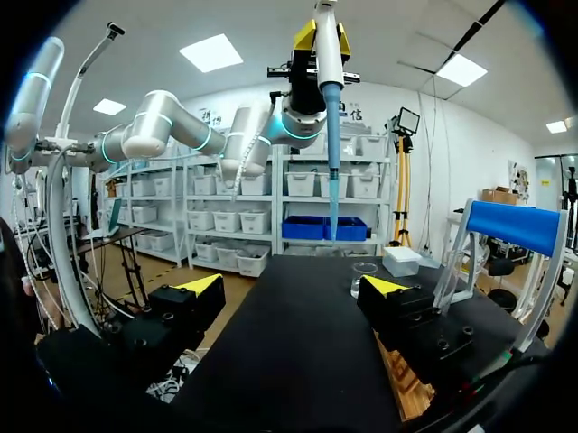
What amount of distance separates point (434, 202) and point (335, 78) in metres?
2.870

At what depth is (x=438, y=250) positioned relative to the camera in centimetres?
224.3

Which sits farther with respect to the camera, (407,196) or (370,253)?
(370,253)

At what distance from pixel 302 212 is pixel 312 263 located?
176.0cm

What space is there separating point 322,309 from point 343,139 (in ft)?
5.715

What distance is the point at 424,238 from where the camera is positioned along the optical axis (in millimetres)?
2228

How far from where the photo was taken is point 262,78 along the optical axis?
2.234 meters

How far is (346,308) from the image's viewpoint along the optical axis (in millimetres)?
398

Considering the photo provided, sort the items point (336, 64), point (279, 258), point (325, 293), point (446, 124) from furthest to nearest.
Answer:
point (446, 124) → point (279, 258) → point (325, 293) → point (336, 64)

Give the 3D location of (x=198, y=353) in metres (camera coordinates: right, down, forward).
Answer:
(-0.614, 0.922, 0.859)

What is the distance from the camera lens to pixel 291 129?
378 millimetres

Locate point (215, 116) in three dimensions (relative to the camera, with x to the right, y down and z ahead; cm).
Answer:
(-118.2, -143.3, 247.6)

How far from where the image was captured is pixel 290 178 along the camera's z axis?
5.973ft

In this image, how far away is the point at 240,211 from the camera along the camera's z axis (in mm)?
2426

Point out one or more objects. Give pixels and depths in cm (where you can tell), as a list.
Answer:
- beaker [355, 289]
- pipette [330, 90]: 14.3 cm

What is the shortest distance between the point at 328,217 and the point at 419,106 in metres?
2.209

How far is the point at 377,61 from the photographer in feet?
5.288
